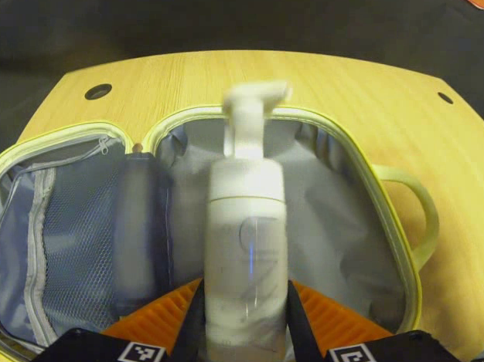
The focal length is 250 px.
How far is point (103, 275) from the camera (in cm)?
17.5
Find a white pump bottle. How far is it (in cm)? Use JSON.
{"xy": [246, 275], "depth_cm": 11.3}
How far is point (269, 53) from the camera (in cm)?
51.8
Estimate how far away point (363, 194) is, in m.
0.23
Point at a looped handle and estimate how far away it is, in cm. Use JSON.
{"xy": [390, 175], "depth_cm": 24.8}
